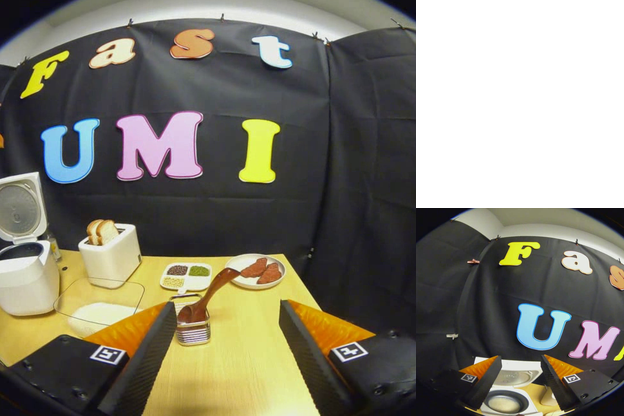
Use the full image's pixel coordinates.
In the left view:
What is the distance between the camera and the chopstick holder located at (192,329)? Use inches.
13.4 inches
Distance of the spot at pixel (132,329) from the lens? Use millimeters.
96 millimeters
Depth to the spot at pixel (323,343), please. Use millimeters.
69 millimeters
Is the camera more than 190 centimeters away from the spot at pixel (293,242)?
no
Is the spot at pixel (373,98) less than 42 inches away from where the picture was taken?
yes
